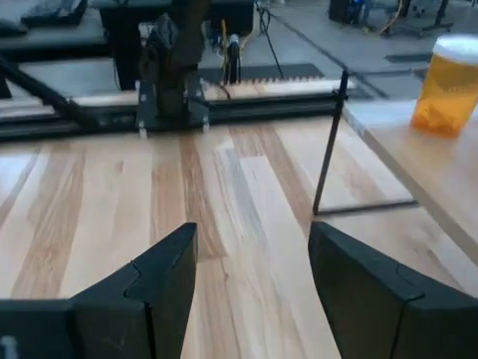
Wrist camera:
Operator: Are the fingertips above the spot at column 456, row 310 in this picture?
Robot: yes
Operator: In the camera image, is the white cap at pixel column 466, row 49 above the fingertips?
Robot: yes
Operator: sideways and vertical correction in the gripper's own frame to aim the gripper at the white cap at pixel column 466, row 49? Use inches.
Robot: right 6.3in and up 2.5in
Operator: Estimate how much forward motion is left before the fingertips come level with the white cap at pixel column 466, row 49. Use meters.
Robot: 0.148m
